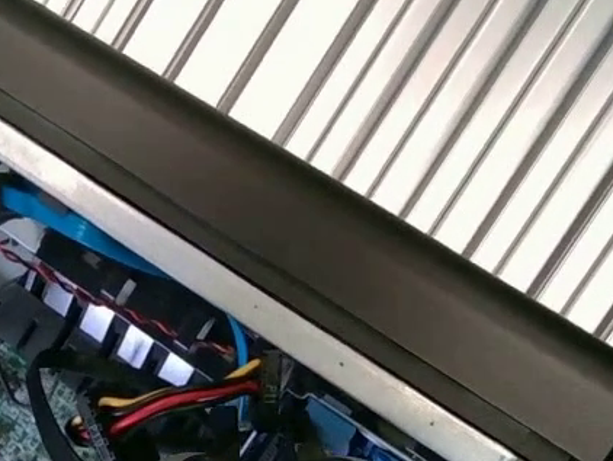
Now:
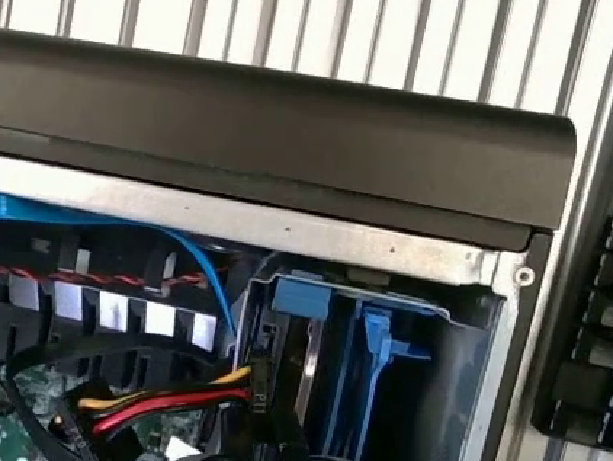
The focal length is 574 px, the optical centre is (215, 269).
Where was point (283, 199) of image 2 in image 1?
[348, 336]
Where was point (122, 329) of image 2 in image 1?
[136, 366]
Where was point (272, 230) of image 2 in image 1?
[326, 359]
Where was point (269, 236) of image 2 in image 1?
[322, 364]
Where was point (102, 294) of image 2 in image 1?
[131, 328]
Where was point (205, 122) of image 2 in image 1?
[303, 236]
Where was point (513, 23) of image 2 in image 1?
[601, 215]
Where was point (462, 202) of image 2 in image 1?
[514, 408]
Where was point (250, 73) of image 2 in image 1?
[361, 206]
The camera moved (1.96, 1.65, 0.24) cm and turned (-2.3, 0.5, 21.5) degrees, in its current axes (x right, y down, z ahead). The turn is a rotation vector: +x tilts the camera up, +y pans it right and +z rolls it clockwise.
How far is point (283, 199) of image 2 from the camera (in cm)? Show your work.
In image 1: (348, 336)
Lens distortion: small
Corrected for the turn = (348, 336) rotated by (2.3, -0.5, -21.5) degrees = (354, 261)
Disparity in x = 354 − 283 = 71 px
Pixels from centre = 354 − 215 = 139 px
Depth = (focal length × move right − pixels from centre × move ahead) / disparity = (574 × 1.96 − 139 × 0.24) / 71 = (1125.04 − 33.36) / 71 = 1091.68 / 71 = 15.4 cm
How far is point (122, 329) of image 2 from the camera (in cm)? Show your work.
In image 1: (136, 366)
Lens distortion: small
Corrected for the turn = (136, 366) rotated by (2.3, -0.5, -21.5) degrees = (168, 366)
Disparity in x = 168 − 122 = 46 px
Pixels from centre = 168 − 215 = -47 px
Depth = (focal length × move right − pixels from centre × move ahead) / disparity = (574 × 1.96 − (-47) × 0.24) / 46 = (1125.04 − (-11.28)) / 46 = 1136.32 / 46 = 24.7 cm
